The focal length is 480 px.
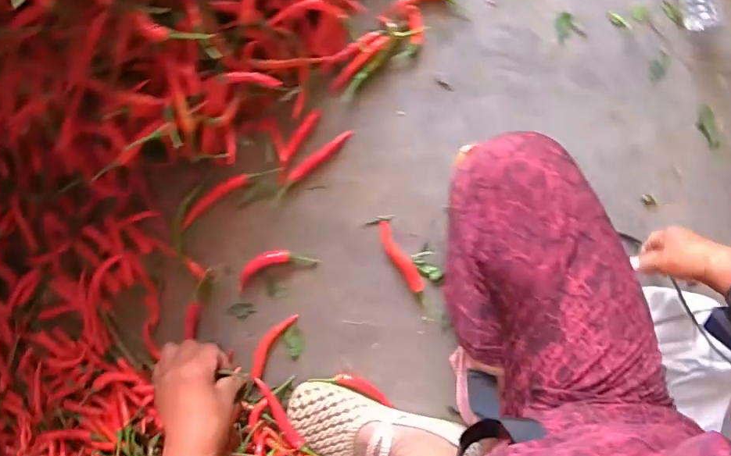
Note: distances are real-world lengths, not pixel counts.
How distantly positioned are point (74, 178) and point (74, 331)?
0.175m

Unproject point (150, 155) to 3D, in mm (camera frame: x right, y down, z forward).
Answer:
(-219, -66, 444)

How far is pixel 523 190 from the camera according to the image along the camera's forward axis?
39.9 cm

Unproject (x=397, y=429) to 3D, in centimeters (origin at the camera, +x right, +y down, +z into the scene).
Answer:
(2.6, 21.8, 49.1)

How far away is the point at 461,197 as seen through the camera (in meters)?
0.446

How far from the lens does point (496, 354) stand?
0.450 metres

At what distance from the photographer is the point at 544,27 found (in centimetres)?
51.7

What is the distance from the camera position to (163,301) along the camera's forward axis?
1.584 feet

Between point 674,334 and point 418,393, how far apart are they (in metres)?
0.358

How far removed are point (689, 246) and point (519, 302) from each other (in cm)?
20.4

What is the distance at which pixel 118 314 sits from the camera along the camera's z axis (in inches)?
18.50

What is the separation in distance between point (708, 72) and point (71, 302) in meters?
0.906

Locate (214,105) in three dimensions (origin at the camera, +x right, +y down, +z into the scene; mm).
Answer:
(-143, -107, 416)

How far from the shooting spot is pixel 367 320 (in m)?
0.521

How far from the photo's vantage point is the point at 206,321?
0.511 meters

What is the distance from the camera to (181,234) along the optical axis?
48.4 centimetres
